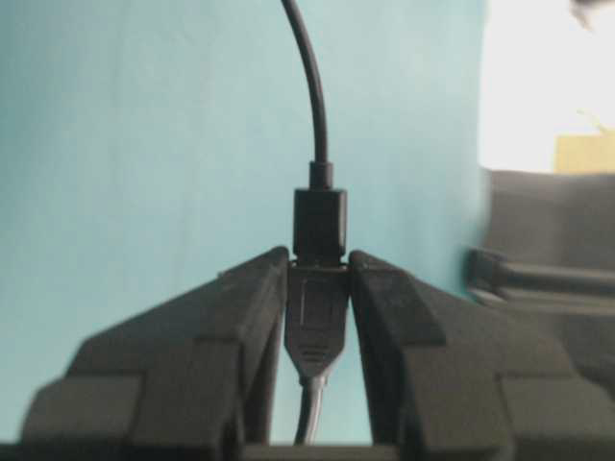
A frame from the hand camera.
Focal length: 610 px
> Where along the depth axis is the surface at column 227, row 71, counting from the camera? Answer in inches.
About 11.6 inches from the camera.
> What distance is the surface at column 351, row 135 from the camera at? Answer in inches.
15.1 inches, roughly.
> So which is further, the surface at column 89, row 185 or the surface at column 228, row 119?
It would be the surface at column 228, row 119.
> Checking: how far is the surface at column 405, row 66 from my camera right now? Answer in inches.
I'd say 17.1 inches.
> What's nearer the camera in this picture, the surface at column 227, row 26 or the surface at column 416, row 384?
The surface at column 416, row 384 is closer to the camera.
